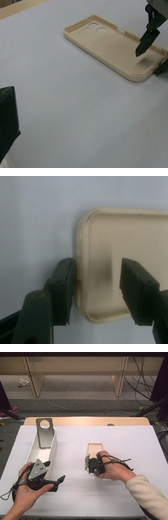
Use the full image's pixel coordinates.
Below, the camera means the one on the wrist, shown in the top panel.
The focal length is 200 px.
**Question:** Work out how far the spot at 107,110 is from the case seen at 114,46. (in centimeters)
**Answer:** Estimated: 12.7 cm.

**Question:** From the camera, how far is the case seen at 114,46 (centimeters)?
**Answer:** Estimated at 32.4 cm.

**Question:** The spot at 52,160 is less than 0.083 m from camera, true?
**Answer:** No.

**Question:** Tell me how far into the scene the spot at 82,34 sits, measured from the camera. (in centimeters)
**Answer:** About 35.2 cm from the camera.

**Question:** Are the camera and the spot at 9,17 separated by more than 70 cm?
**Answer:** No.

